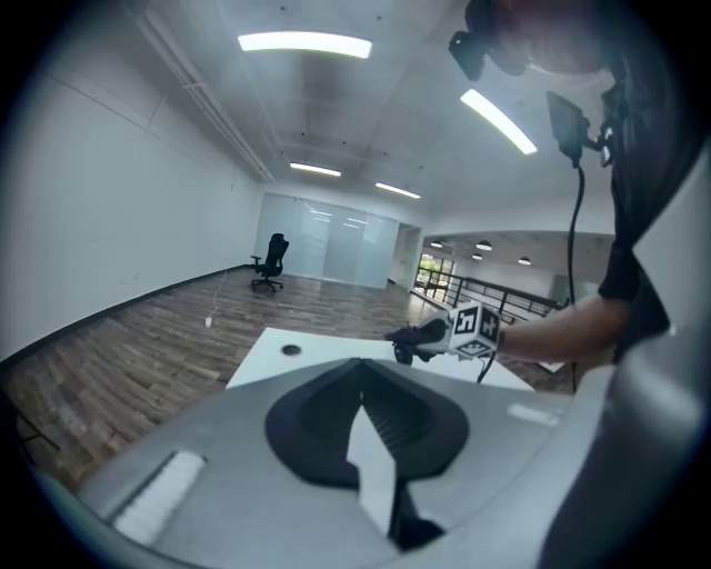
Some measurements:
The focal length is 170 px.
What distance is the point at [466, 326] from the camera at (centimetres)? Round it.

27 cm, roughly.

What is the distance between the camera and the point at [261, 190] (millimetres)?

Looks like 4047 mm.

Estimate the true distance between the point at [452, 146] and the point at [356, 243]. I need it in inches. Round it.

My estimate is 132 in.

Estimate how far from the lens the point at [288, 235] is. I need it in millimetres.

I'd say 4403 mm.

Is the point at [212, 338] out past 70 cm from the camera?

yes

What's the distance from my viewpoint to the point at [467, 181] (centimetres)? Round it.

I'd estimate 339 cm.

